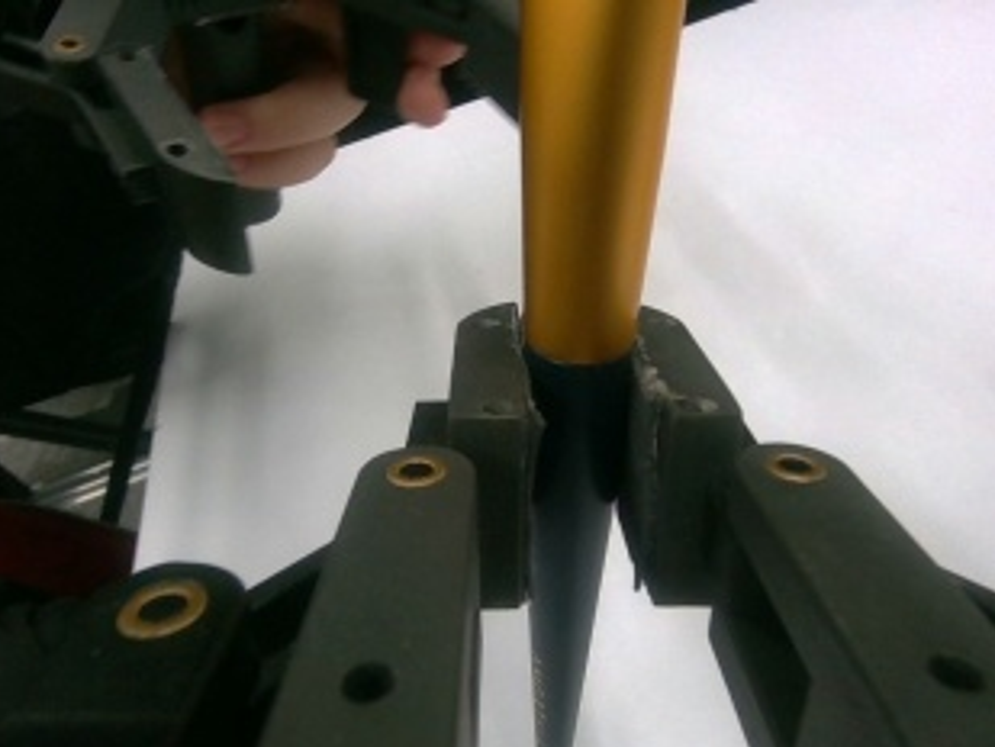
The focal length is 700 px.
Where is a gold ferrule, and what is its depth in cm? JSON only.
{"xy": [597, 43], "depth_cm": 6.8}
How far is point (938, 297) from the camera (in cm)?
23.6
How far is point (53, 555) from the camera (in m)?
0.346
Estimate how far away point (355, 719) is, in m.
0.047
